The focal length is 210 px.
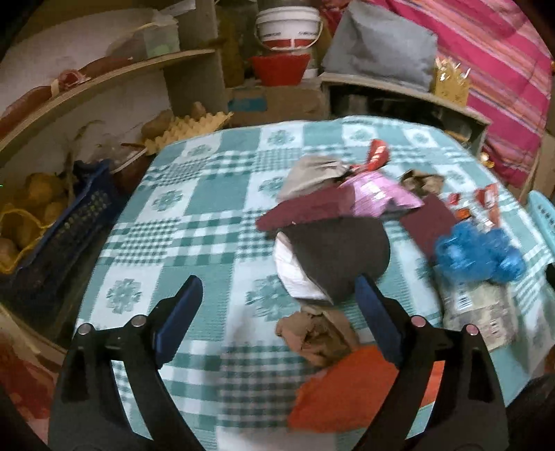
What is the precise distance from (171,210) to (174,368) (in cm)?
19.8

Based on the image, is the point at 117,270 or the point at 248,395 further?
the point at 117,270

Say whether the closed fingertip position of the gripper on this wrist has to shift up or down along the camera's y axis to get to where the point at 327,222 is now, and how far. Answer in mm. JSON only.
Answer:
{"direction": "up", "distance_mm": 33}

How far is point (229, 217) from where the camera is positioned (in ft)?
0.800

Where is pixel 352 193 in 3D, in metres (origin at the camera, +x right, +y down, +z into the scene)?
(0.072, -0.026, 0.195)

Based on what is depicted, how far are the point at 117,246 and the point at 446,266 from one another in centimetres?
34.6

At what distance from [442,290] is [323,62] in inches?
40.32

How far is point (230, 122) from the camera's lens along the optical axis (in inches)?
28.72

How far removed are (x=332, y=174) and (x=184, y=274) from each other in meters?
0.187

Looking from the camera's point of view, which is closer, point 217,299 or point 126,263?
point 217,299

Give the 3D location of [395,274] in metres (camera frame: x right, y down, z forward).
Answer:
(0.109, 0.050, 0.173)

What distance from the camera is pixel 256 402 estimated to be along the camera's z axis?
109 mm

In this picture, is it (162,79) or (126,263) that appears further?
(162,79)

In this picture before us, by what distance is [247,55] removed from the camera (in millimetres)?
792

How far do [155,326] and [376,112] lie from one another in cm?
109.6

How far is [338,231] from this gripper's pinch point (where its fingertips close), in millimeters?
51

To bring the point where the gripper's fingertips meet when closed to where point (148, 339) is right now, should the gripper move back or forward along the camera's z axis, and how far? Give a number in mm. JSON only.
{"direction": "back", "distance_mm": 75}

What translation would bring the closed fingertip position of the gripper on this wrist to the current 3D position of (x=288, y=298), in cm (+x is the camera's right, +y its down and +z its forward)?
(0.9, 3.0, 3.8)

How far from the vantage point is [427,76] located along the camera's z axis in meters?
0.548

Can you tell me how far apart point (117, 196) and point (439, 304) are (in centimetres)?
56.0

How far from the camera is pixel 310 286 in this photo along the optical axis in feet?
0.380

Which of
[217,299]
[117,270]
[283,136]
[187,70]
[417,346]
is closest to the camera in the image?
[417,346]

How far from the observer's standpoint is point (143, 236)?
0.232 metres

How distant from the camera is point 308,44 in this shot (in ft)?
2.289

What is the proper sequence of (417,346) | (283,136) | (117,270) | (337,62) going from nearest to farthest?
(417,346), (117,270), (283,136), (337,62)

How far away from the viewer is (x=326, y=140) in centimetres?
37.0

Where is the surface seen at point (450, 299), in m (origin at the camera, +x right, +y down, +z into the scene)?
(0.150, 0.068, 0.130)
